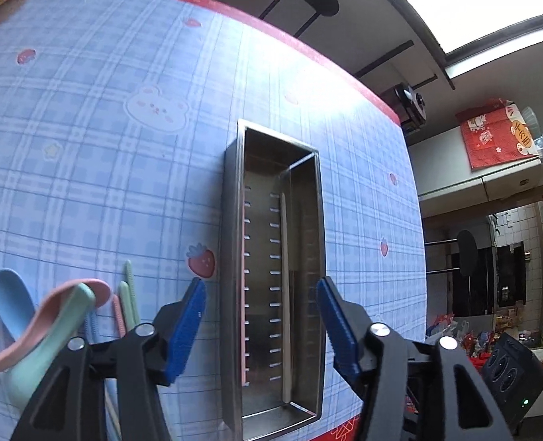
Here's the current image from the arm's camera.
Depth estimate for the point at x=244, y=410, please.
18.4 centimeters.
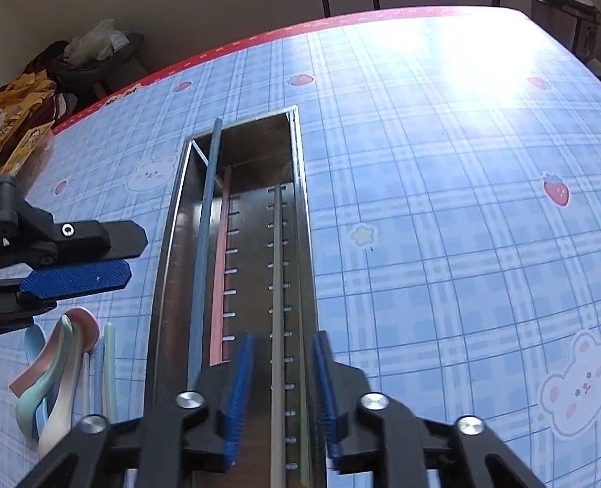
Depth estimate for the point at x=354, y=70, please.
31.1 centimeters.
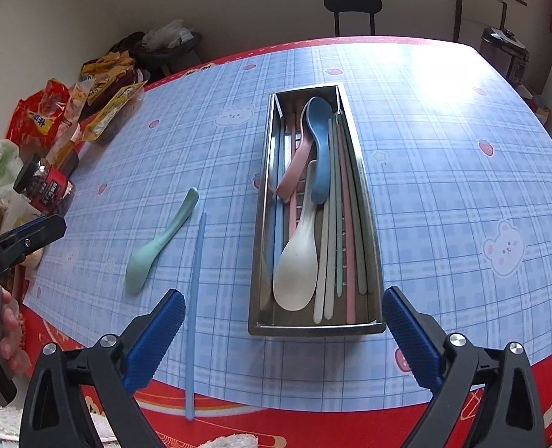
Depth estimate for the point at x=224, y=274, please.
23.4 centimeters.
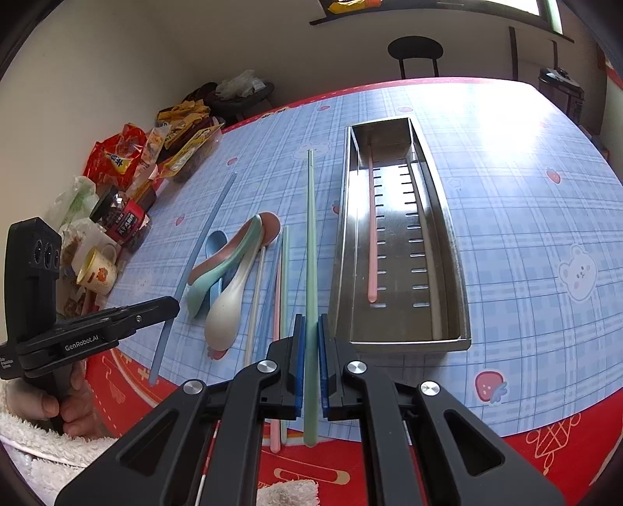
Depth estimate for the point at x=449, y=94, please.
32.8 centimeters.
